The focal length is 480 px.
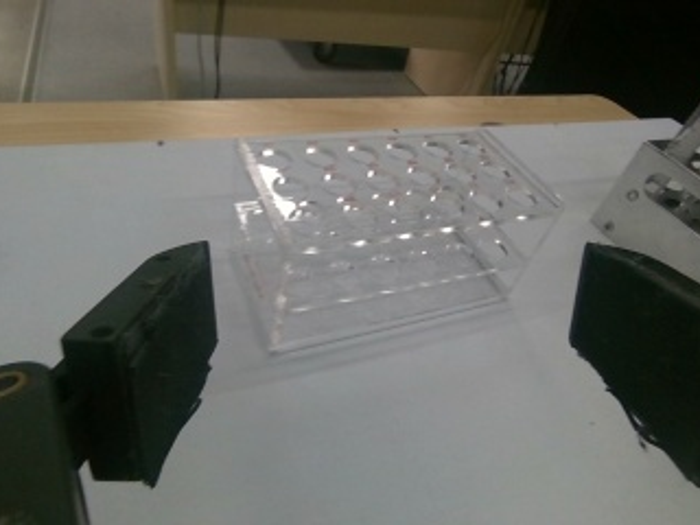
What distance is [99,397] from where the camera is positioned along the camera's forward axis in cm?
6.4

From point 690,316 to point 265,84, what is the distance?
2.115 m

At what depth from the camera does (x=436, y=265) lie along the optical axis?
0.254 m

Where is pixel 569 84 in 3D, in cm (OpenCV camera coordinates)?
(63.3, -51.3, 136.5)

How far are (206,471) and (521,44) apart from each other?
198.7 cm

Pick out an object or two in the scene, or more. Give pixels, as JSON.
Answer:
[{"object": "clear rack", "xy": [390, 235]}]

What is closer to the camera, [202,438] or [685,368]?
[685,368]

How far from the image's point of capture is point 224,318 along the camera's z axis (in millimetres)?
245

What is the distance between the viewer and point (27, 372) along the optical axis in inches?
2.40

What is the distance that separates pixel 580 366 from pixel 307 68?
7.161 ft

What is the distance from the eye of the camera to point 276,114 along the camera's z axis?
44.9cm

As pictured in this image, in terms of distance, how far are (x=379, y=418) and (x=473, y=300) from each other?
0.104 metres

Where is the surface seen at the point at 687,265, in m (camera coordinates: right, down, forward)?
(0.227, 0.002, 0.319)

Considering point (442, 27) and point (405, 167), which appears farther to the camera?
point (442, 27)

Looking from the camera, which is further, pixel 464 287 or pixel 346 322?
pixel 464 287

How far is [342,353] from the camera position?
0.798 ft

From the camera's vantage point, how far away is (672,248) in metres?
0.326

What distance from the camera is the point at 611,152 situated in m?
0.484
